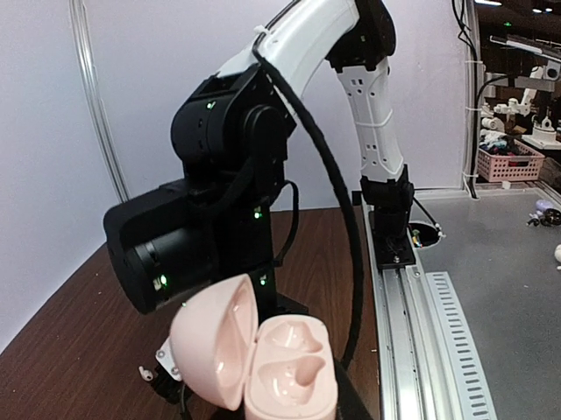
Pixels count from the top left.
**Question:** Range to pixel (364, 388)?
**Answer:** 11.6 in

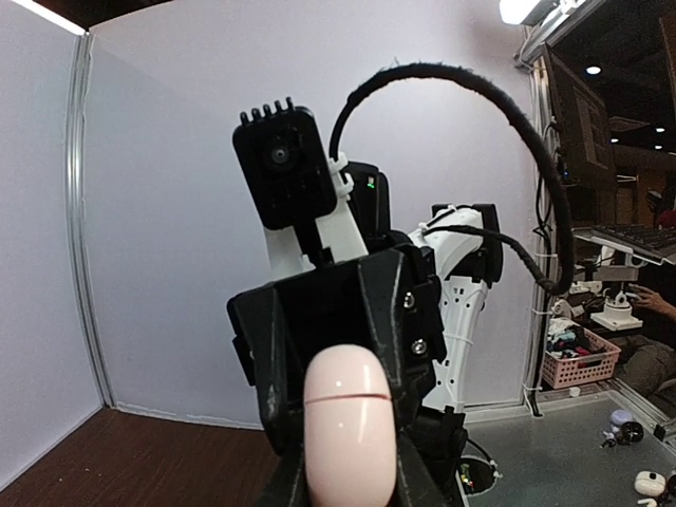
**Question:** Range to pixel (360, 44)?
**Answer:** 23.6 in

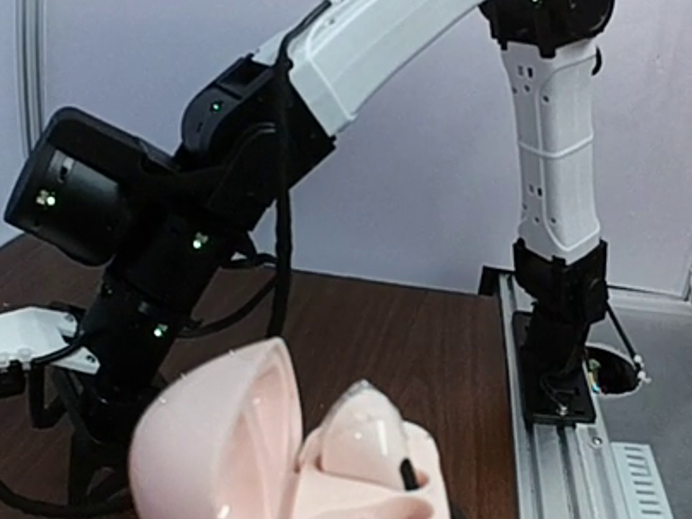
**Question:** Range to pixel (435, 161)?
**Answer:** 28.6 in

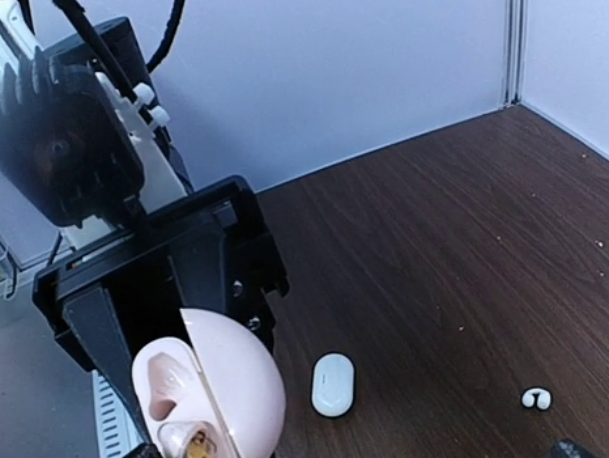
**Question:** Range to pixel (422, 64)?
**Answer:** 29.0 in

